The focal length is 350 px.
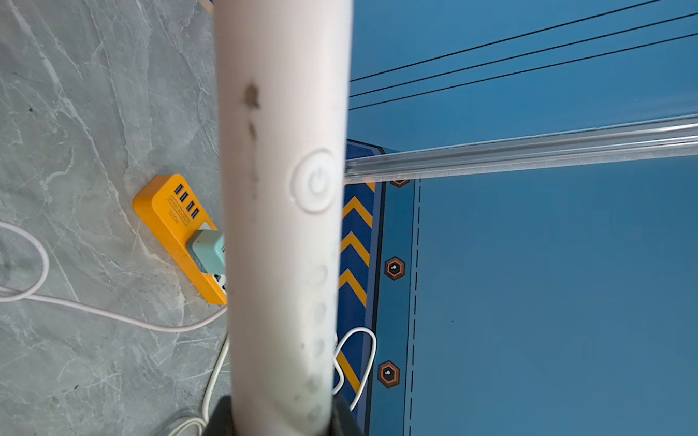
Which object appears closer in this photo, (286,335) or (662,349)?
(286,335)

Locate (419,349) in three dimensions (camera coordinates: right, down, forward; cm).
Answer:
(12.7, 23.7, 71.2)

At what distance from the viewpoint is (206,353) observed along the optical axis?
40.0 cm

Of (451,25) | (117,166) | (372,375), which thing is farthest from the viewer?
(372,375)

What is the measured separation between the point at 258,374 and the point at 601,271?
721mm

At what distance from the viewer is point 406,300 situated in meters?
0.75

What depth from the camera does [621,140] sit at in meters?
0.68

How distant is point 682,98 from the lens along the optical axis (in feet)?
2.01

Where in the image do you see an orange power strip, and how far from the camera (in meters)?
(174,229), 0.325 meters

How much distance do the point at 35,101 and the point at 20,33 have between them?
4.8cm

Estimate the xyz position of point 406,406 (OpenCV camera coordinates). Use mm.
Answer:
(100, 332, 691)

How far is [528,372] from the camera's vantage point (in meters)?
0.65

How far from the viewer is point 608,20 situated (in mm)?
482

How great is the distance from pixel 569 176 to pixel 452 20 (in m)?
0.39

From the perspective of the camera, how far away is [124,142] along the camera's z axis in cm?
30.6

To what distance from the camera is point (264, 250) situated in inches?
2.39

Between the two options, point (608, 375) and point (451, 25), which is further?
point (608, 375)

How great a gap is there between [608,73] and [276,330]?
657mm
